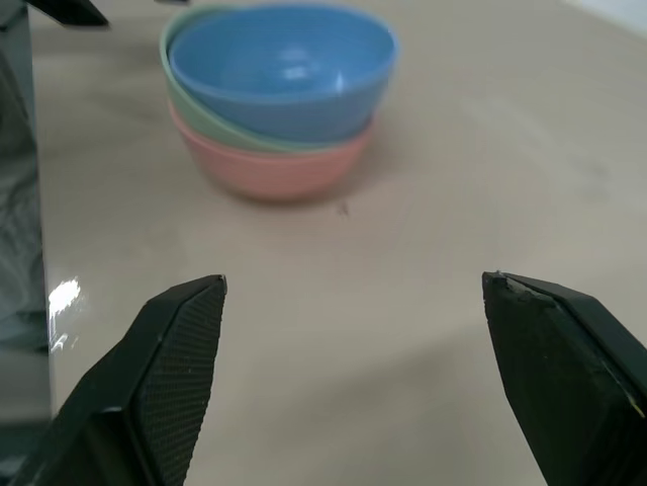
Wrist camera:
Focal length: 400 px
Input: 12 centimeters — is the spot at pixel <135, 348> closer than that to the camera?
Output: Yep
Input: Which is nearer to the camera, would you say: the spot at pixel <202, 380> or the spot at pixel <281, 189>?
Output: spot at pixel <202, 380>
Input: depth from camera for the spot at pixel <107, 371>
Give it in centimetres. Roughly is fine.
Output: 6
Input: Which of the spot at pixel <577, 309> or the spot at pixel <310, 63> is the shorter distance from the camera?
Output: spot at pixel <577, 309>
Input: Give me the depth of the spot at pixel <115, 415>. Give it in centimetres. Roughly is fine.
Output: 5
